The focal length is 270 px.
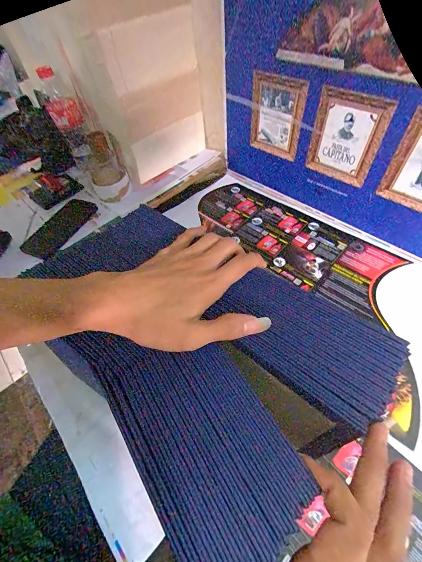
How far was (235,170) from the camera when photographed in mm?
748

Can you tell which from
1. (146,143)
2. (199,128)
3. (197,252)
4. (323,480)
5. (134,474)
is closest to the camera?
(323,480)

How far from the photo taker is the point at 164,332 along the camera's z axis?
206 millimetres

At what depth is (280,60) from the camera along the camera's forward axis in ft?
1.639

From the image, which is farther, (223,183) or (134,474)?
(223,183)

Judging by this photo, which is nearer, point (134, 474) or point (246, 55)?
point (134, 474)

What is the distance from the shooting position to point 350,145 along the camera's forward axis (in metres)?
0.493

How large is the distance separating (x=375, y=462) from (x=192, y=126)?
0.813 meters

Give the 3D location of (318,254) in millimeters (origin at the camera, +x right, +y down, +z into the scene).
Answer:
(222, -55, 549)

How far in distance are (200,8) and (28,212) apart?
0.625 m

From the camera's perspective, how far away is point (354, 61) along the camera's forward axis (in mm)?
421

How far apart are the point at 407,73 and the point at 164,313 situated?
19.33 inches

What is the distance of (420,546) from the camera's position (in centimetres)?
28.6

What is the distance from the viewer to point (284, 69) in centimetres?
50.1

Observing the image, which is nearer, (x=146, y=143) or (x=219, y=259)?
(x=219, y=259)

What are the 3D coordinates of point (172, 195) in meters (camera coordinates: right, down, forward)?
(-0.097, -0.215, 0.665)

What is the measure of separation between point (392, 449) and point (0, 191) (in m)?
0.945

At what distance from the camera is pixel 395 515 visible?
0.523 ft

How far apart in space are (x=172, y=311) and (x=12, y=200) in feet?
2.188

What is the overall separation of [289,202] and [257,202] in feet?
0.266

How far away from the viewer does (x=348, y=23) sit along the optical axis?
398 millimetres

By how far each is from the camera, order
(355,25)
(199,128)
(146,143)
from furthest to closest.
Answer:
1. (199,128)
2. (146,143)
3. (355,25)

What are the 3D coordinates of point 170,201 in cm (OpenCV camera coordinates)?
(-10.2, -20.3, 67.6)
